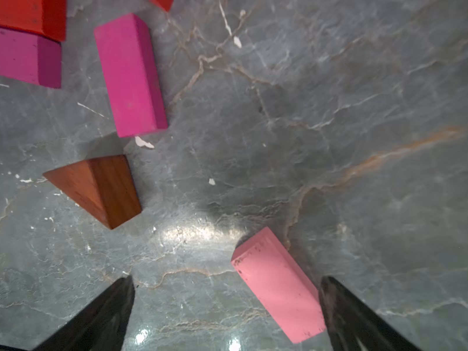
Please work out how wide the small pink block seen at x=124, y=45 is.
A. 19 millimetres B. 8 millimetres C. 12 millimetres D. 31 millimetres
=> D
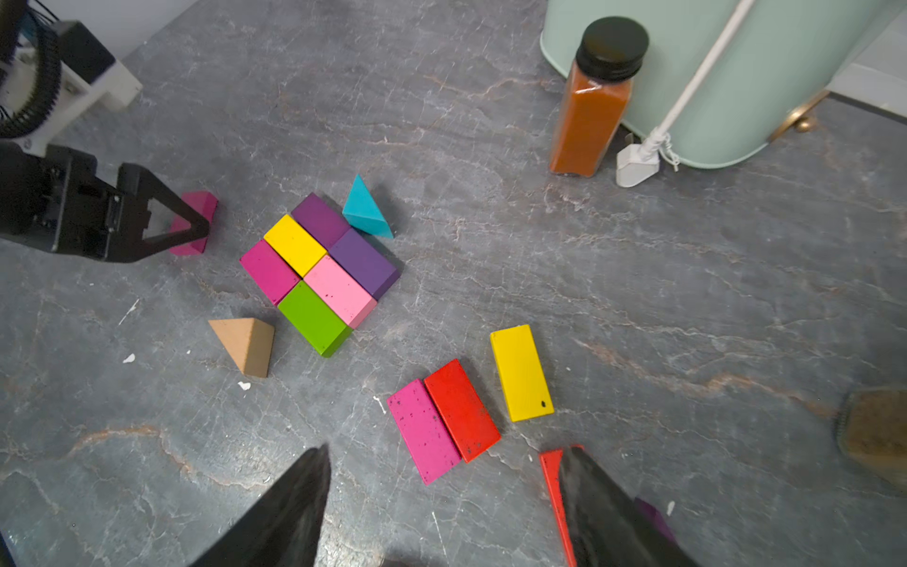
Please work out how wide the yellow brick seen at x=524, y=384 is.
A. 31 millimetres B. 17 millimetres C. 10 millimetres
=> A
